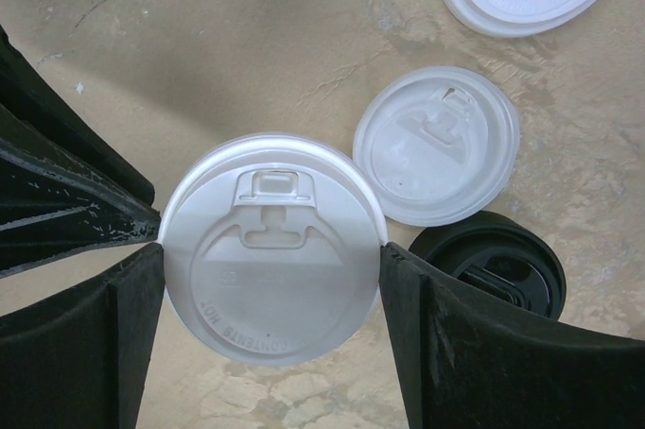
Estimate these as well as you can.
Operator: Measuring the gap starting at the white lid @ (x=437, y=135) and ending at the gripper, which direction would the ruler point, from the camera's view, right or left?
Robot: left
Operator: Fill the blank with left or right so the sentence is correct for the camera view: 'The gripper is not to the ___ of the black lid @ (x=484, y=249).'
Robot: right
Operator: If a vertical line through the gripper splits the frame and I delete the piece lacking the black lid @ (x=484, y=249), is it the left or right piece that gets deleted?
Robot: left
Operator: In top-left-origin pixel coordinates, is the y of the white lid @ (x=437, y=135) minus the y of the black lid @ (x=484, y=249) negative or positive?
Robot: negative
